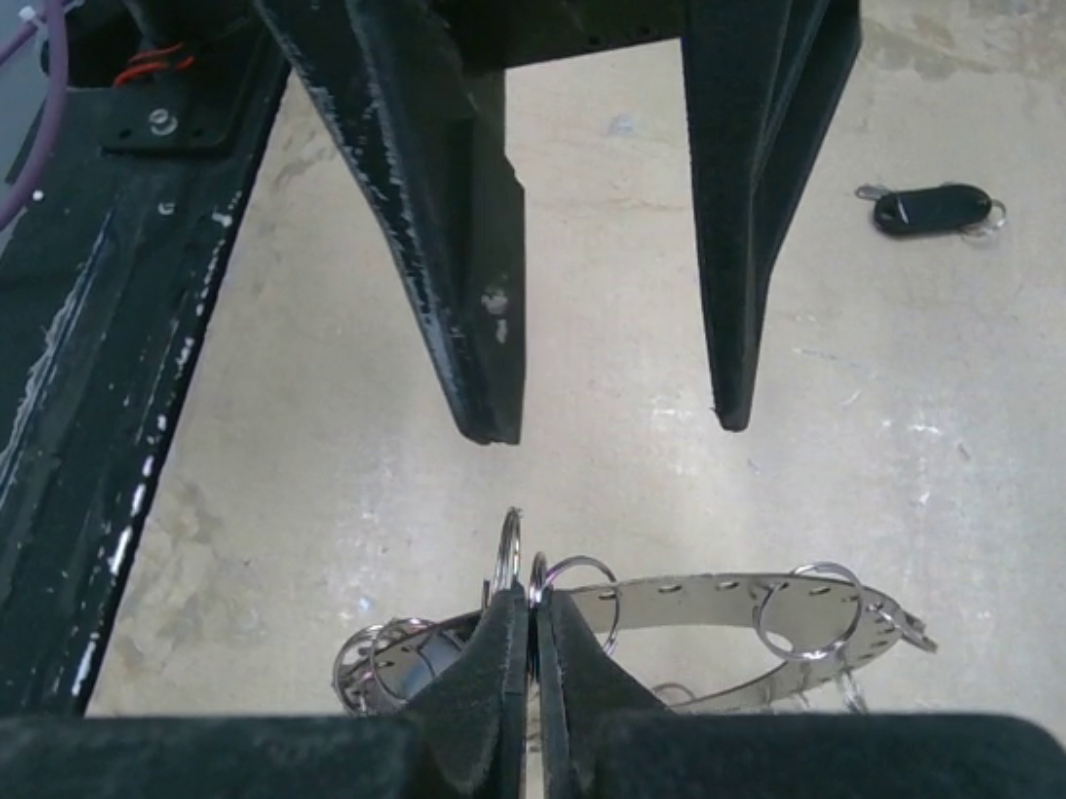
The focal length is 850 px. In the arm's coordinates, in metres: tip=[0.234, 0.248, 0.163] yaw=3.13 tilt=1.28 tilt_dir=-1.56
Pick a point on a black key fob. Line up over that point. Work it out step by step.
Black key fob: pixel (951, 207)
Where the gripper would land: (581, 720)
Gap right in the picture ≈ 0.165 m
Gap up in the picture ≈ 0.205 m
Picture right, in the arm's axes = (cos(yaw), sin(yaw)) = (cos(3.13), sin(3.13)) = (-1.000, 0.012)
Picture up, in the arm's axes = (-sin(yaw), cos(yaw)) = (-0.012, -1.000)
Move = gap right * picture right + gap up * picture up = 0.165 * (-1.000, 0.012) + 0.205 * (-0.012, -1.000) = (-0.167, -0.203) m
Goal = tip + move = (0.234, 0.248) + (-0.167, -0.203) = (0.067, 0.045) m
Length of the move = sqrt((-0.167)^2 + (-0.203)^2) = 0.263 m
Lined up before the move (within 0.02 m)? 0.263 >= 0.02, so no
